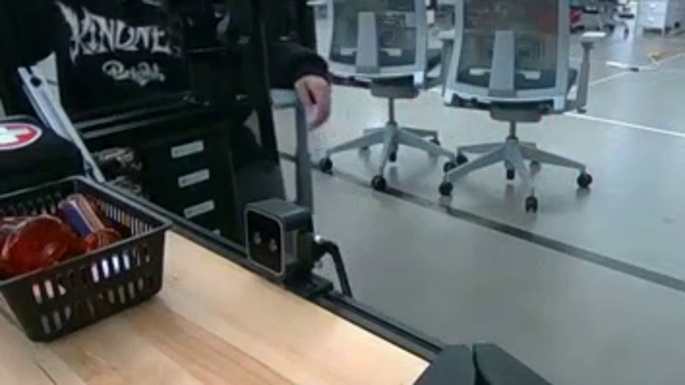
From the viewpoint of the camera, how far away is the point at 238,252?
50.7 cm

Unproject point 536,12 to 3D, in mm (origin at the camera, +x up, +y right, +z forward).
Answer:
(761, 829, 2661)

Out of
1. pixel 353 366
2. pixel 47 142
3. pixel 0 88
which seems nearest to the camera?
pixel 353 366

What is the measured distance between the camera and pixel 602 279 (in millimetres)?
2110

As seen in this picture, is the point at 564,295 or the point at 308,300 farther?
the point at 564,295

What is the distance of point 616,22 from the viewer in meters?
5.276

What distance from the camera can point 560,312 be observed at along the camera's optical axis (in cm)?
195.6

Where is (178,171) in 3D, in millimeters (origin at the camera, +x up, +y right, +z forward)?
(27, -219, 893)

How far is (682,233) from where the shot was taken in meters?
2.340

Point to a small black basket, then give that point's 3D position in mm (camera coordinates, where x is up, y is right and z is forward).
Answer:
(53, 271), at (-49, -173, 396)

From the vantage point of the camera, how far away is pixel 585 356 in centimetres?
172.1

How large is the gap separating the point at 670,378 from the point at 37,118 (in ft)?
5.285

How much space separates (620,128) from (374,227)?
6.072 feet

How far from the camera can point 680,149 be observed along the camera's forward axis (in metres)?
3.214

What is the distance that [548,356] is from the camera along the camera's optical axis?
1.736 meters

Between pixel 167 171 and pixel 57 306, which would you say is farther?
pixel 167 171

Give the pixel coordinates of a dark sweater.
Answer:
[161, 20]

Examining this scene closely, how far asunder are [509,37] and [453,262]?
1073 mm

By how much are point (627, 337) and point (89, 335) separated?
1757mm
